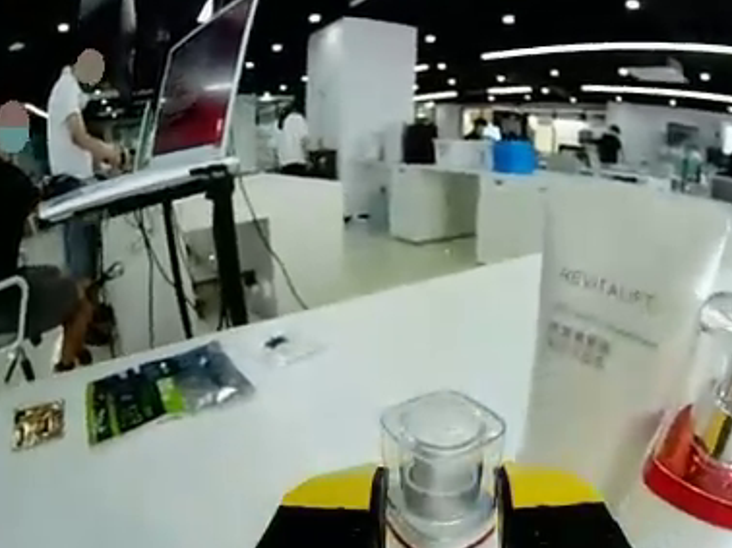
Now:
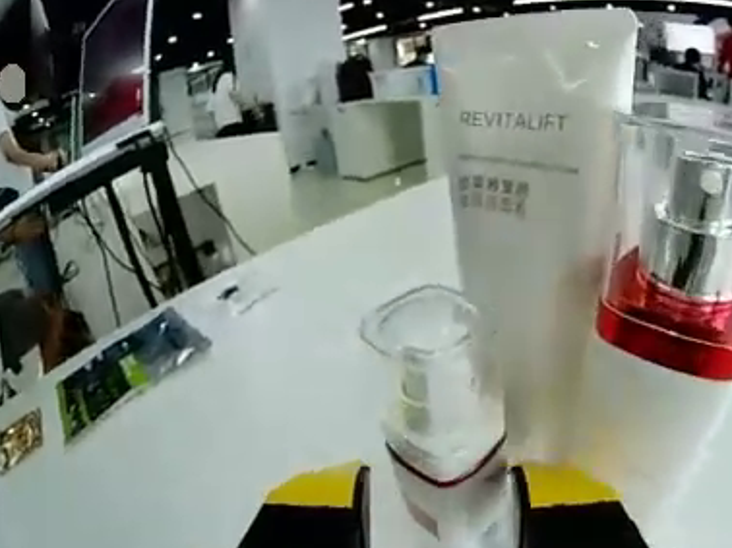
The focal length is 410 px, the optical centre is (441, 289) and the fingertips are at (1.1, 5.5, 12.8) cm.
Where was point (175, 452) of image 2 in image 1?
[202, 484]
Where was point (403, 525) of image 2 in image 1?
out of view
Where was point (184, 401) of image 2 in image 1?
[216, 436]
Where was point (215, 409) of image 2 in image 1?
[249, 454]
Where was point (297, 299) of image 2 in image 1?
[341, 363]
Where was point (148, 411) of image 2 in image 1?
[178, 436]
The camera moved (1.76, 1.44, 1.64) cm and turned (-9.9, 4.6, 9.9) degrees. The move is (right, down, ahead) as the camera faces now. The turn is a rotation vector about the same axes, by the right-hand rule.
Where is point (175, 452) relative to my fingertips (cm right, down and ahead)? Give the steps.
Same point in image 1: (202, 484)
Lens distortion: too large to triangulate
Depth by eye ≈ 20.2 cm
Right of the camera ≈ -16.7 cm
Down from the camera ≈ 10.2 cm
Offset = (right, down, depth) − fingertips = (-16.7, 10.2, 20.2) − (1.1, 5.5, 12.8) = (-17.8, 4.7, 7.4) cm
If I closed now, would that point be between the fingertips? no
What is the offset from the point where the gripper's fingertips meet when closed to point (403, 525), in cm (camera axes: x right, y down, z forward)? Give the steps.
Same point in image 1: out of view, so can't triangulate
Depth by eye ≈ 16.4 cm
Right of the camera ≈ -1.7 cm
Down from the camera ≈ 10.8 cm
Offset = (right, down, depth) − fingertips = (-1.7, 10.8, 16.4) − (1.1, 5.5, 12.8) = (-2.8, 5.3, 3.6) cm
If I closed now, would that point be between the fingertips? no
